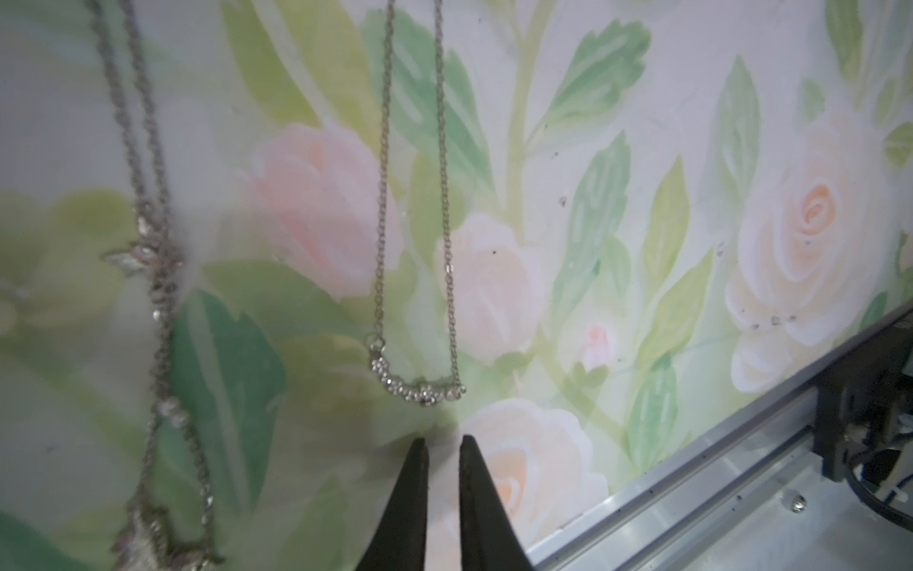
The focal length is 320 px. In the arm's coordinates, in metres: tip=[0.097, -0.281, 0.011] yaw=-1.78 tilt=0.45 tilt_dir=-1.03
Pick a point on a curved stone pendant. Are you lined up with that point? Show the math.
Curved stone pendant: pixel (420, 388)
Where the gripper would land: (441, 446)
Offset right in the image: about -0.007 m
Offset up in the image: about 0.020 m
Image right, in the arm's axes = (cos(yaw), sin(yaw)) = (cos(-1.78), sin(-1.78)) = (-0.208, -0.978)
Image up, in the arm's axes = (-sin(yaw), cos(yaw)) = (0.978, -0.208)
Move = offset right * image right + offset up * image up = -0.007 * (-0.208, -0.978) + 0.020 * (0.978, -0.208) = (0.021, 0.003) m
New position = tip + move = (0.097, -0.281) + (0.021, 0.003) = (0.118, -0.278) m
Distance to move = sqrt(0.021^2 + 0.003^2) = 0.021 m
Lined up (within 0.02 m)? 0.021 >= 0.02, so no
